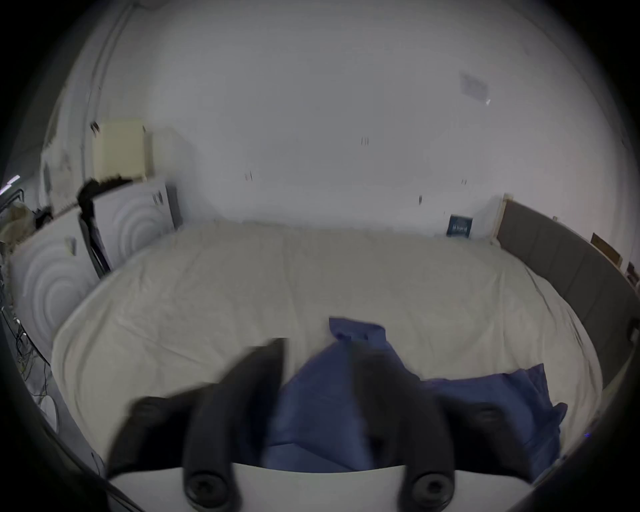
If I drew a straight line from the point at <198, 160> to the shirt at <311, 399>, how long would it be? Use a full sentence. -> The distance of the point at <198, 160> from the shirt at <311, 399> is about 132.8 centimeters.
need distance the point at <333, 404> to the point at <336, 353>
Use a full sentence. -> distance from the point at <333, 404> to the point at <336, 353> is roughly 9.3 centimeters
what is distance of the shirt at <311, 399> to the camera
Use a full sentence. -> From the look of it, the shirt at <311, 399> is 22.5 centimeters from the camera.
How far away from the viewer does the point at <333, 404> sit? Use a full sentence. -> The z-distance from the camera to the point at <333, 404> is 21.6 centimeters.
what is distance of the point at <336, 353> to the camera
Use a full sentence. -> Relative to the camera, the point at <336, 353> sits at a depth of 29.8 centimeters.
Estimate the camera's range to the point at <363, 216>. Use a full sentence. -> In this image, the depth of the point at <363, 216> is roughly 100.5 centimeters.
